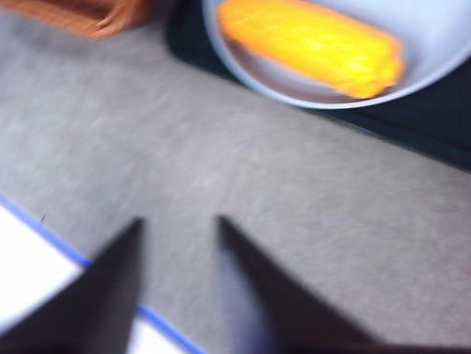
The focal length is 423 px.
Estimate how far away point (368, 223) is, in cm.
27.4
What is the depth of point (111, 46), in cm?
40.5
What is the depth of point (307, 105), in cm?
28.4
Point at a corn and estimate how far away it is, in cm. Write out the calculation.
Position in the image: (309, 45)
Opposite edges: (297, 74), (323, 7)
Size in pixels = √((323 - 297)² + (74 - 7)²) = 72 px
Real size ≈ 4.6 cm
Depth = focal length × real size / size in pixels = 423 × 4.6 / 72 = 27.0 cm
